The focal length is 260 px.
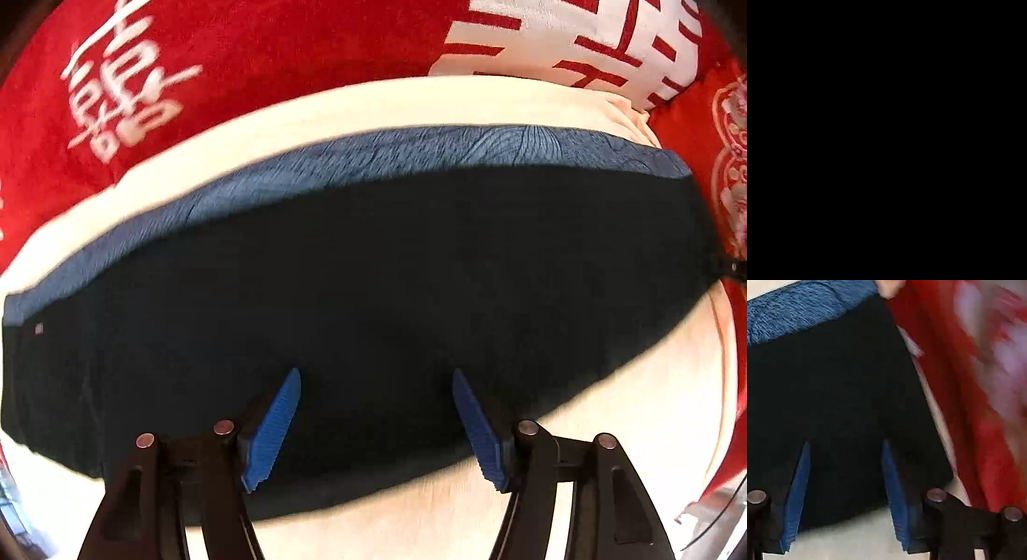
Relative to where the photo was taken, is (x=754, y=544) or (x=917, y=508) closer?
(x=754, y=544)

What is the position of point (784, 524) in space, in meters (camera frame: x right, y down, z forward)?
(-0.029, 0.033, 0.071)

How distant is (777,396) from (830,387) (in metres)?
0.036

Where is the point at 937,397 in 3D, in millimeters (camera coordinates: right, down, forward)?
(34, -15, 172)

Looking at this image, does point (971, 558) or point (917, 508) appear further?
point (917, 508)

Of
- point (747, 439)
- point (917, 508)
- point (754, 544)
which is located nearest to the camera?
point (754, 544)

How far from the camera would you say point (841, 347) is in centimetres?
15.7

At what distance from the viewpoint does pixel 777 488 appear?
0.084 meters

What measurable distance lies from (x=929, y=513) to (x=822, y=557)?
5.02 inches

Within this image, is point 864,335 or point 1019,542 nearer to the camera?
point 1019,542

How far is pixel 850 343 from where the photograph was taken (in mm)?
158

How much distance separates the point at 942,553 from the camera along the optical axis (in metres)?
0.062

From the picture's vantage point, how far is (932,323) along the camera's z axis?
0.173 meters

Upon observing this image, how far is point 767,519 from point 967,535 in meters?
0.059

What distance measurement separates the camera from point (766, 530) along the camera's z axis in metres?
0.066

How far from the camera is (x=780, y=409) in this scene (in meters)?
0.152

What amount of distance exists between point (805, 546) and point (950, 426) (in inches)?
5.16

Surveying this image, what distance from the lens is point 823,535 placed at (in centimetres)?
16.9

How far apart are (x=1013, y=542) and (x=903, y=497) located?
4.1 centimetres

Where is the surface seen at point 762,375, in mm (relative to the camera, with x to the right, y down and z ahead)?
(-82, -28, 157)

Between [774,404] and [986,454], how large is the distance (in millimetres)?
136

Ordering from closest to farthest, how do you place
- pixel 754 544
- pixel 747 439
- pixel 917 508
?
pixel 754 544
pixel 917 508
pixel 747 439

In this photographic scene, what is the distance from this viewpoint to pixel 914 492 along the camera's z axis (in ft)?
0.291
